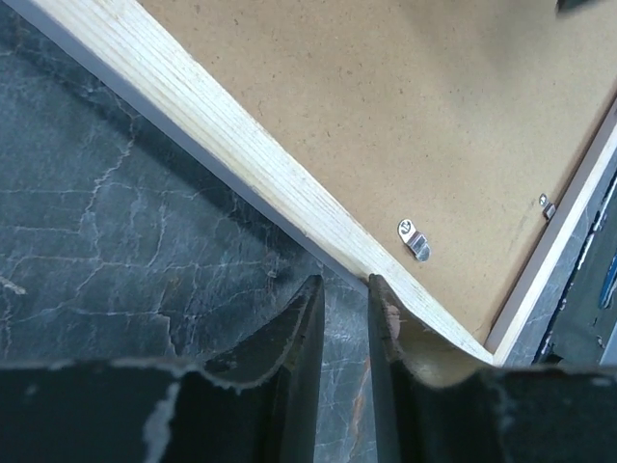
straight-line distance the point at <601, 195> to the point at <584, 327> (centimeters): 11
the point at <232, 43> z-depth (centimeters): 12
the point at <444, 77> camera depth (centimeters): 16
